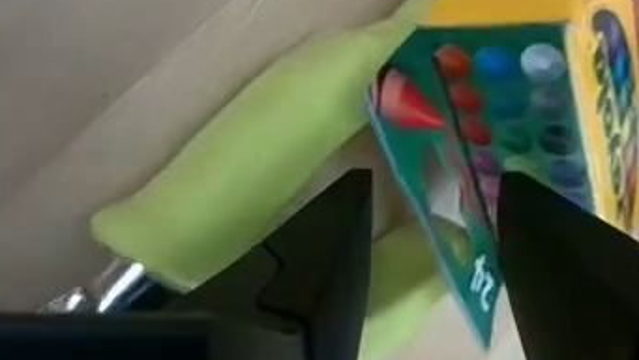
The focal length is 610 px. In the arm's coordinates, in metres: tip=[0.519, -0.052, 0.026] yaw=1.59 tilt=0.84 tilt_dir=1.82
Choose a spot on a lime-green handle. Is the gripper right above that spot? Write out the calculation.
Lime-green handle: at (257, 152)
Going straight down, the gripper lands at: (414, 191)
Offset right in the image ≈ -0.027 m
Offset up in the image ≈ 0.011 m
Image right, in the arm's axes = (cos(yaw), sin(yaw)) = (cos(1.59), sin(1.59)) = (-0.019, 1.000)
Image up, in the arm's axes = (-sin(yaw), cos(yaw)) = (-1.000, -0.019)
Move = offset right × image right + offset up × image up = -0.027 × (-0.019, 1.000) + 0.011 × (-1.000, -0.019) = (-0.010, -0.027) m
Target = tip + move = (0.519, -0.052) + (-0.010, -0.027) = (0.509, -0.079) m
Length of the move = √((-0.010)² + (-0.027)²) = 0.029 m
Lined up (within 0.02 m)? 0.029 ≥ 0.02, so no
